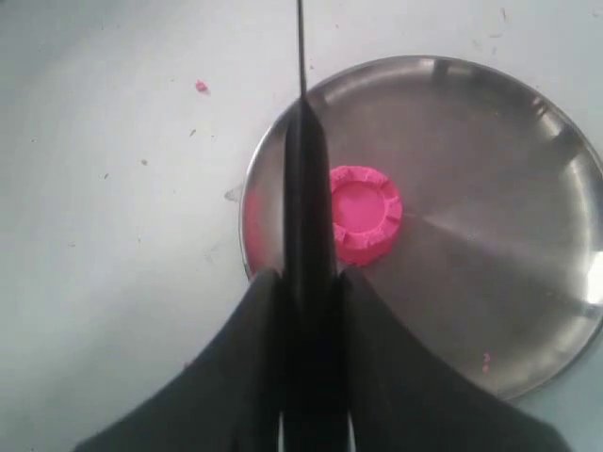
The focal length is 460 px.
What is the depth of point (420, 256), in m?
0.343
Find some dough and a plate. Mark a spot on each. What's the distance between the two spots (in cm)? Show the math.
Dough: at (363, 214), depth ≈ 33.5 cm
Plate: at (490, 235), depth ≈ 34.6 cm
Difference across the image ≈ 9.7 cm
Depth difference = 34.6 - 33.5 = 1.1 cm
Total distance = sqrt(difference across the image^2 + depth difference^2) = sqrt(9.7^2 + 1.1^2) = 9.8 cm
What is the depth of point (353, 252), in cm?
32.3
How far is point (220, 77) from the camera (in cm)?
42.8
